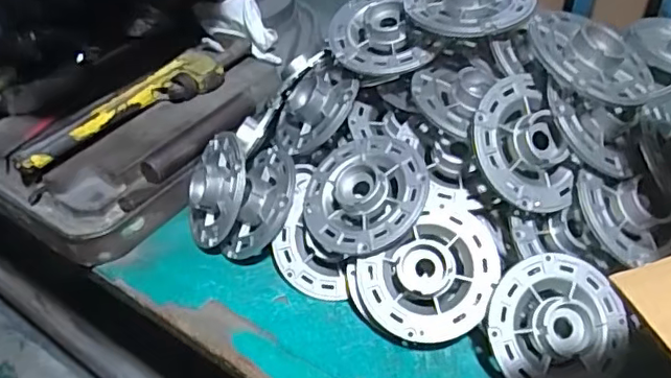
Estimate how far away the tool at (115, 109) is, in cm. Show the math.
Edges: (14, 166), (218, 61)
Actual span parallel to the image plane ≈ 24.4 cm
Apparent span = √((218 − 14)² + (166 − 61)²) = 229 px
Focal length ≈ 610 px
Distance from the camera = focal length × actual span / apparent span = 610 × 24.4 / 229 = 65.0 cm
